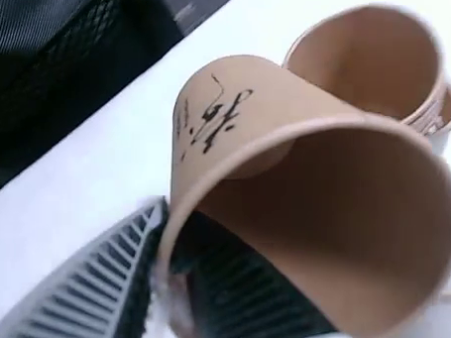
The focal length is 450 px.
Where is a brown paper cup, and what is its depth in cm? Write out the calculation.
Location: (374, 56)
Edges: (314, 26), (442, 90)
Apparent span = sqrt((442 - 314)^2 + (90 - 26)^2) = 143 px
True span: about 7.3 cm
Depth = focal length * true span / apparent span = 450 * 7.3 / 143 = 23.0 cm
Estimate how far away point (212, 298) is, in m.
0.099
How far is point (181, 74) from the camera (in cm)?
51.4
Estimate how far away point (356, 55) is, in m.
0.260
